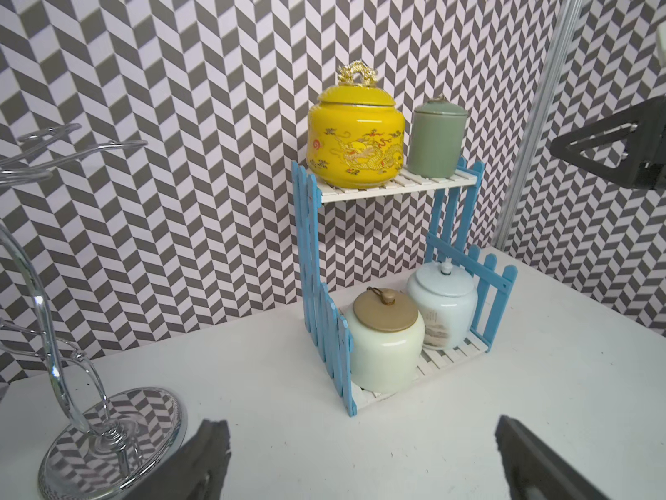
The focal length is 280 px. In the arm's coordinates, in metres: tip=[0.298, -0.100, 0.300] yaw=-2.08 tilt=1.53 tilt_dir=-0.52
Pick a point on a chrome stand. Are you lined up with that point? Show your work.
Chrome stand: pixel (117, 438)
Going straight down, the gripper lands: below the picture
Gap right in the picture ≈ -0.287 m
Gap up in the picture ≈ 0.153 m
Picture right, in the arm's axes = (cos(yaw), sin(yaw)) = (cos(-2.08), sin(-2.08)) = (-0.487, -0.873)
Picture up, in the arm's axes = (-sin(yaw), cos(yaw)) = (0.873, -0.487)
Move = gap right × picture right + gap up × picture up = -0.287 × (-0.487, -0.873) + 0.153 × (0.873, -0.487) = (0.273, 0.176) m
Target = tip + move = (0.298, -0.100) + (0.273, 0.176) = (0.571, 0.076) m
Distance to move = √(0.273² + 0.176²) = 0.325 m
Lined up (within 0.02 m)? 0.325 ≥ 0.02, so no
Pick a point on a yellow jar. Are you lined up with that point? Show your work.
Yellow jar: pixel (356, 123)
Going straight down, the gripper lands: below the picture
Gap right in the picture ≈ 0.010 m
Gap up in the picture ≈ 0.298 m
Picture right, in the arm's axes = (cos(yaw), sin(yaw)) = (cos(-2.08), sin(-2.08)) = (-0.487, -0.873)
Picture up, in the arm's axes = (-sin(yaw), cos(yaw)) = (0.873, -0.487)
Move = gap right × picture right + gap up × picture up = 0.010 × (-0.487, -0.873) + 0.298 × (0.873, -0.487) = (0.255, -0.154) m
Target = tip + move = (0.298, -0.100) + (0.255, -0.154) = (0.553, -0.254) m
Distance to move = √(0.255² + (-0.154)²) = 0.298 m
Lined up (within 0.02 m)? 0.298 ≥ 0.02, so no
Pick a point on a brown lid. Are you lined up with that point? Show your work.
Brown lid: pixel (386, 311)
Going straight down, the gripper lands: below the picture
Gap right in the picture ≈ 0.062 m
Gap up in the picture ≈ 0.274 m
Picture right, in the arm's axes = (cos(yaw), sin(yaw)) = (cos(-2.08), sin(-2.08)) = (-0.487, -0.873)
Picture up, in the arm's axes = (-sin(yaw), cos(yaw)) = (0.873, -0.487)
Move = gap right × picture right + gap up × picture up = 0.062 × (-0.487, -0.873) + 0.274 × (0.873, -0.487) = (0.209, -0.188) m
Target = tip + move = (0.298, -0.100) + (0.209, -0.188) = (0.507, -0.288) m
Distance to move = √(0.209² + (-0.188)²) = 0.281 m
Lined up (within 0.02 m)? 0.281 ≥ 0.02, so no
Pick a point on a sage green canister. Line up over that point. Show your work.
Sage green canister: pixel (439, 117)
Going straight down, the gripper lands: below the picture
Gap right in the picture ≈ 0.132 m
Gap up in the picture ≈ 0.392 m
Picture right, in the arm's axes = (cos(yaw), sin(yaw)) = (cos(-2.08), sin(-2.08)) = (-0.487, -0.873)
Picture up, in the arm's axes = (-sin(yaw), cos(yaw)) = (0.873, -0.487)
Move = gap right × picture right + gap up × picture up = 0.132 × (-0.487, -0.873) + 0.392 × (0.873, -0.487) = (0.278, -0.306) m
Target = tip + move = (0.298, -0.100) + (0.278, -0.306) = (0.576, -0.406) m
Distance to move = √(0.278² + (-0.306)²) = 0.413 m
Lined up already (within 0.02 m)? 0.413 ≥ 0.02, so no
